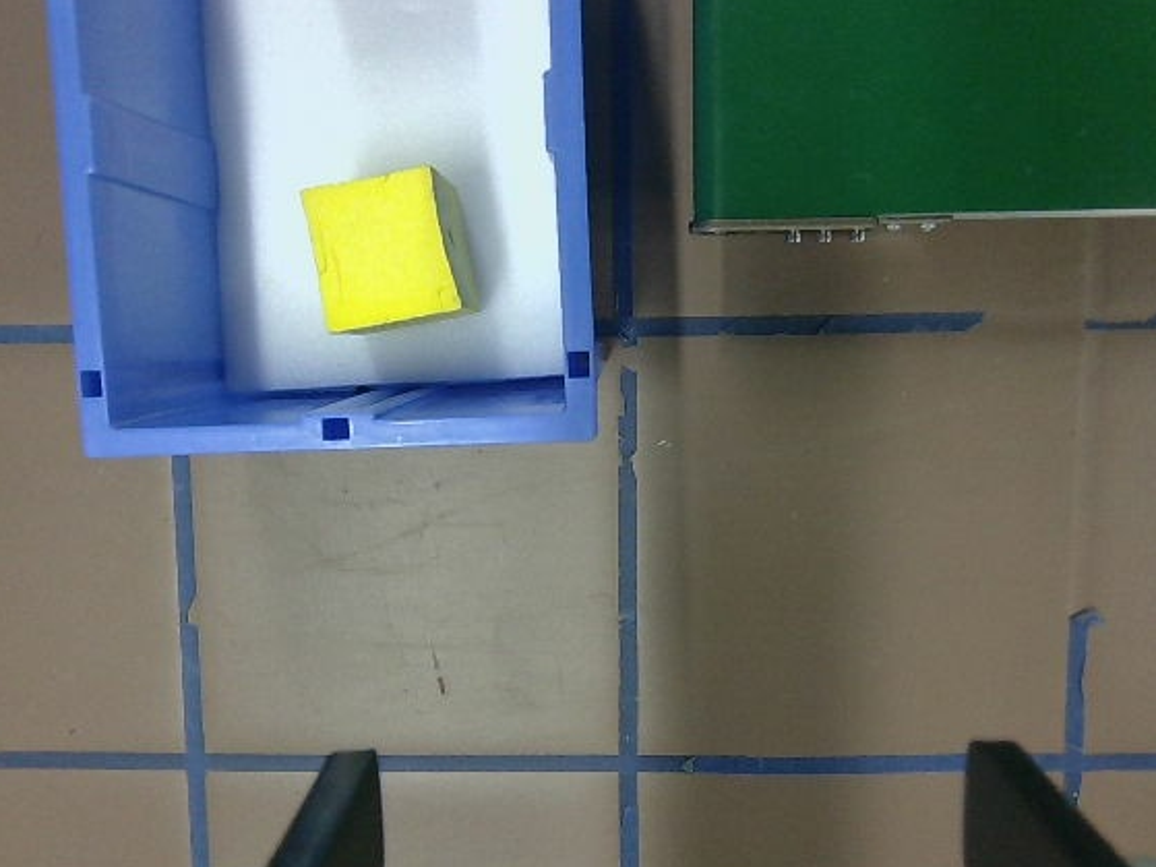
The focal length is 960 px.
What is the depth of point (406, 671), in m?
0.53
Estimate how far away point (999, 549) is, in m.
0.50
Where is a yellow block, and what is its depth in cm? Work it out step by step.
Position in the image: (389, 232)
Edges: (376, 179), (404, 321)
Span in pixels = sqrt((404 - 376)**2 + (321 - 179)**2) = 145 px
Real span ~ 6.2 cm
Depth = focal length * real span / span in pixels = 960 * 6.2 / 145 = 41.0 cm
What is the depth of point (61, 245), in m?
0.51
